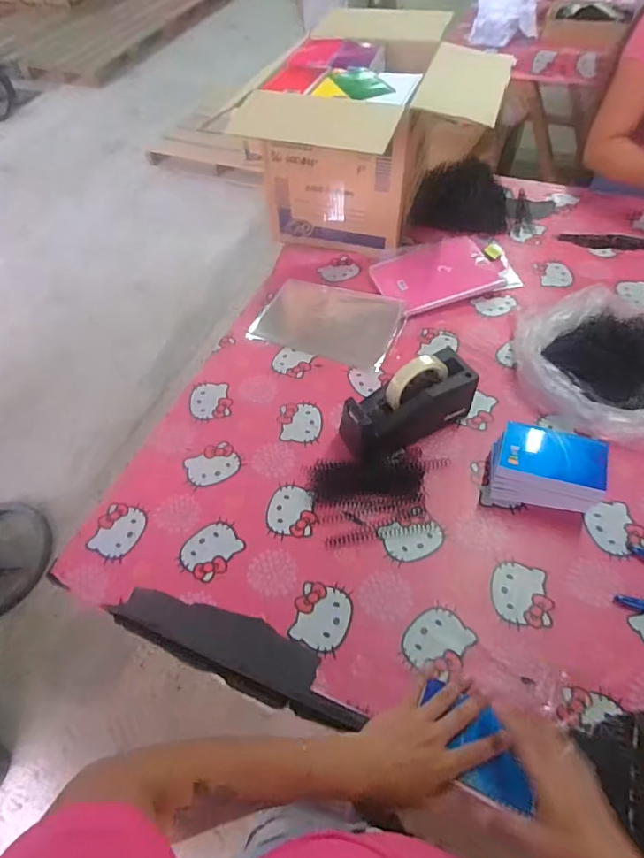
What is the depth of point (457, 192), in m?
1.05
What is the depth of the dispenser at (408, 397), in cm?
74.8
